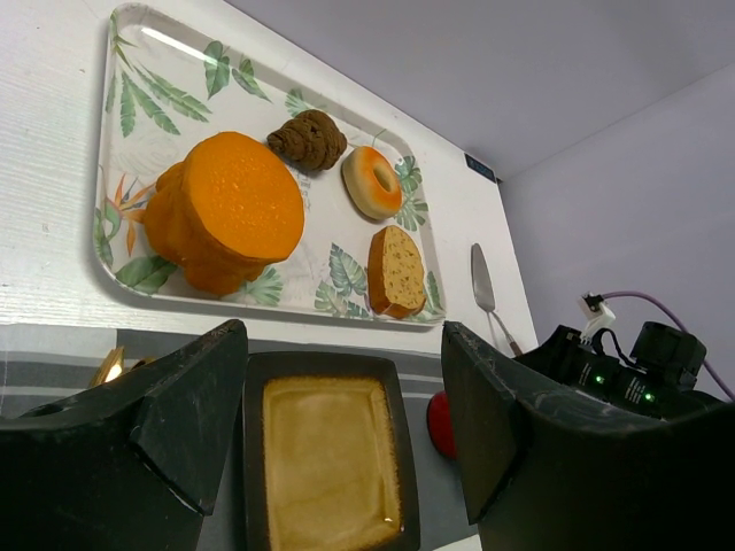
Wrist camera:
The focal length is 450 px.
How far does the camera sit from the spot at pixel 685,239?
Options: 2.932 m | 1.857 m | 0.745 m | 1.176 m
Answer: 0.745 m
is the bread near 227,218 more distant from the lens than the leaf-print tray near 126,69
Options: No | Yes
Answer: No
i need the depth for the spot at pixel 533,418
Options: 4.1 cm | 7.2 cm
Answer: 7.2 cm
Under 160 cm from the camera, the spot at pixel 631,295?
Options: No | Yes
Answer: Yes
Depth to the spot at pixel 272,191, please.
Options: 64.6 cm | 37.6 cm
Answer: 37.6 cm
